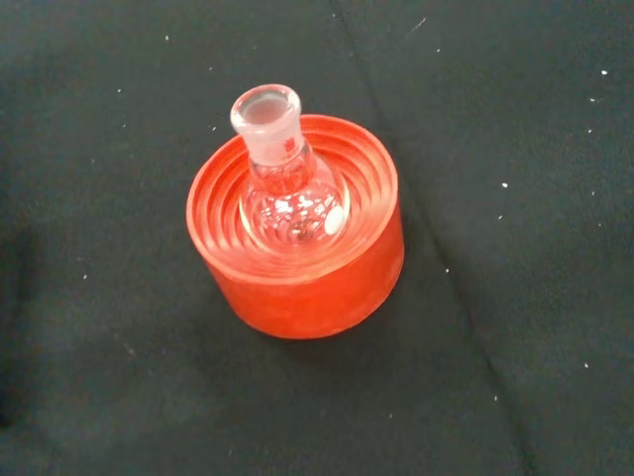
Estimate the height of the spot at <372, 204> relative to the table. 1.6 in.
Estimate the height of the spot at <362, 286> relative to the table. 1.1 in.
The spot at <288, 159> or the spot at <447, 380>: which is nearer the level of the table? The spot at <447, 380>.
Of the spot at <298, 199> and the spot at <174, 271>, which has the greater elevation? The spot at <298, 199>.
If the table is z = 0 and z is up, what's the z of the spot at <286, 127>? 3.6 in.
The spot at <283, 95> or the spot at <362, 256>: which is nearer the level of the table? The spot at <362, 256>.
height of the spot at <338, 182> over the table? 2.0 in.
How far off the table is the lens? 10.1 in.
